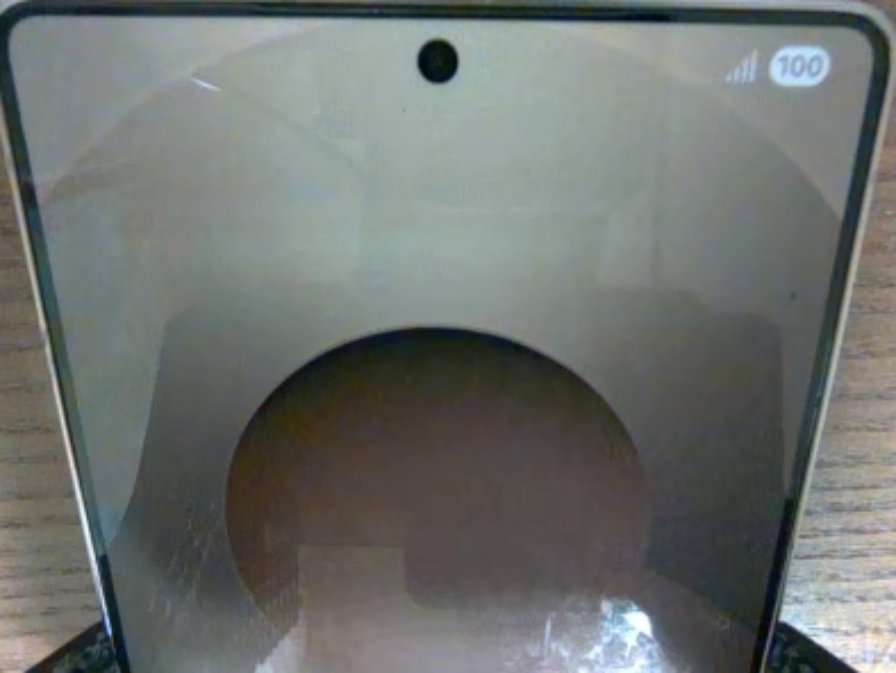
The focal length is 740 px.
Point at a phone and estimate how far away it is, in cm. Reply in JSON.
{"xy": [444, 233], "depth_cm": 6.4}
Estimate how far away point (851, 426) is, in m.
0.085
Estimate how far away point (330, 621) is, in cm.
8.2
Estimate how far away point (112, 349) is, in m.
0.069
